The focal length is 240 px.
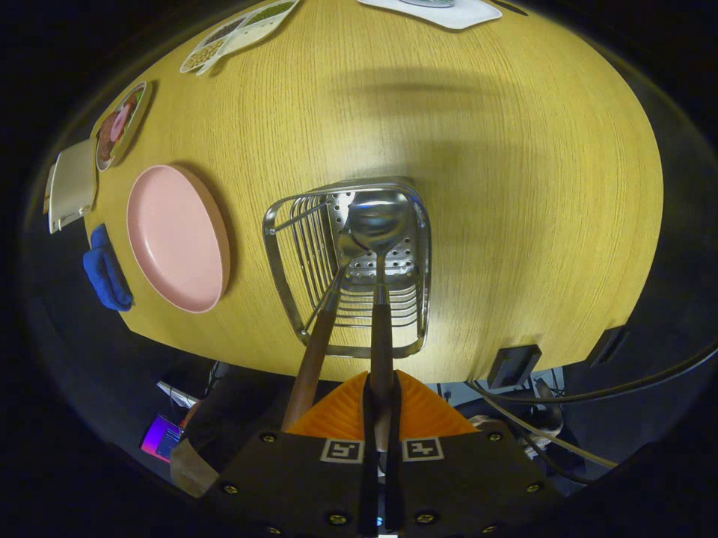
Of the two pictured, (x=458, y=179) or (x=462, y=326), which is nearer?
(x=458, y=179)

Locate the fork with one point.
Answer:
(316, 351)

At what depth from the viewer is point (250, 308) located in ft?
0.884

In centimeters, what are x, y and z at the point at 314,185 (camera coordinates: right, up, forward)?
(-3.8, 7.9, 18.8)

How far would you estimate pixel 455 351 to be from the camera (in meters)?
0.238

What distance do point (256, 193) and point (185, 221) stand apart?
11.5 cm

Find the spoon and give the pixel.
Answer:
(375, 223)

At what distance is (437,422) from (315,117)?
24.2 cm

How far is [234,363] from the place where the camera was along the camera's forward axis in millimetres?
340

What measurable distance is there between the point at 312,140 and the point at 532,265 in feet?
0.758

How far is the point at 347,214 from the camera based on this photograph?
182 millimetres

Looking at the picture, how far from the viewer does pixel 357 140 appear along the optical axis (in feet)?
0.533

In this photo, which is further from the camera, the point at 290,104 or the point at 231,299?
the point at 231,299

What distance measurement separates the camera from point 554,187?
14.2 centimetres

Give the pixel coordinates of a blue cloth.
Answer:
[107,273]

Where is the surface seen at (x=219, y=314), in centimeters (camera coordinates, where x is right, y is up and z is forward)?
(-19.7, -7.1, 29.0)

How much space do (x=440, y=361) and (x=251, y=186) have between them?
0.290 m

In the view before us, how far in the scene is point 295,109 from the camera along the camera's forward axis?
0.510ft

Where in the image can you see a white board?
(446,11)

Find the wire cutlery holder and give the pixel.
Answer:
(348, 261)

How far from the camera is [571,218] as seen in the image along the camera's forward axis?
0.488 feet

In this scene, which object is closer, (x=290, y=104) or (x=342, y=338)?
(x=290, y=104)

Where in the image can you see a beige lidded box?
(73, 183)
